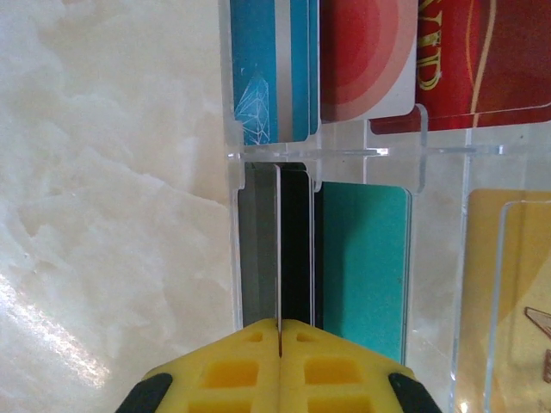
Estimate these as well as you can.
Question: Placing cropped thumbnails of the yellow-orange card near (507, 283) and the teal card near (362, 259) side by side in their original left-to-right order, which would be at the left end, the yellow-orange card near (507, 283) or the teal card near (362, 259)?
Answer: The teal card.

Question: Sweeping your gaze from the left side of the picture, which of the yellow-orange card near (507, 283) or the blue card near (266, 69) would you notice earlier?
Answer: The blue card.

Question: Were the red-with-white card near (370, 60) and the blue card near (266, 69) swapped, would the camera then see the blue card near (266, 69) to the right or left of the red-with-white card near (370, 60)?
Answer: Right.

